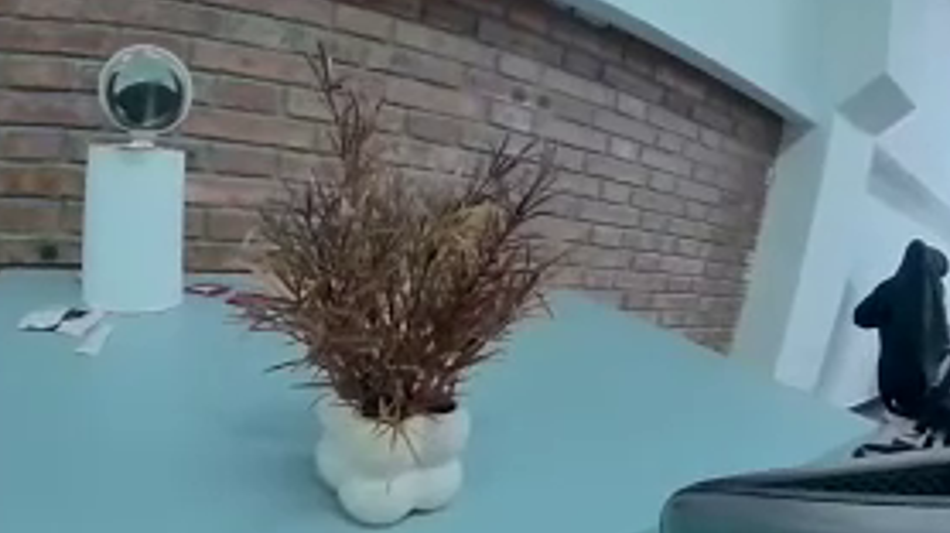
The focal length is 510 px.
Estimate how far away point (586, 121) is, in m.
1.166
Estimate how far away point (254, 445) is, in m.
0.377
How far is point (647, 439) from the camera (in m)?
0.517
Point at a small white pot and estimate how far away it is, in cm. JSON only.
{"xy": [384, 473], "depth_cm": 30.9}
